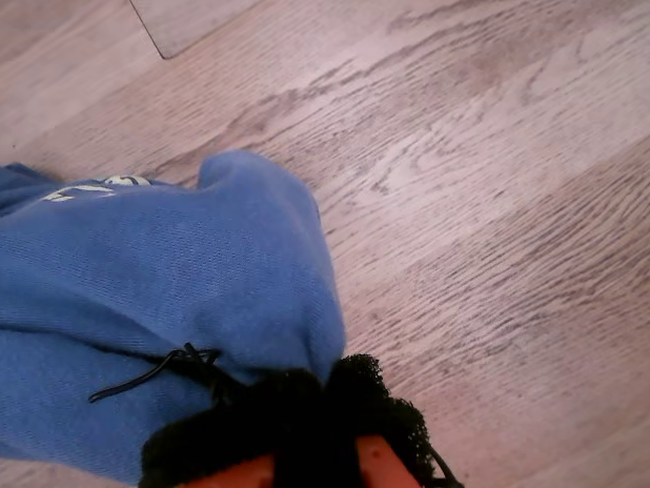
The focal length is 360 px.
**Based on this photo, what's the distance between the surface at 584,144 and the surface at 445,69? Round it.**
0.09 metres

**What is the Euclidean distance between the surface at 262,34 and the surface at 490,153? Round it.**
0.18 metres

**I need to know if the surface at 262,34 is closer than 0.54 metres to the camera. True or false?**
True

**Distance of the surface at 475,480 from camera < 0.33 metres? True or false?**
True

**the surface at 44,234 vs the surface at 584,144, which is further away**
The surface at 584,144

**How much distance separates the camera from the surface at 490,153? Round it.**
0.23 metres

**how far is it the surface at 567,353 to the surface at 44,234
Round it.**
0.27 metres

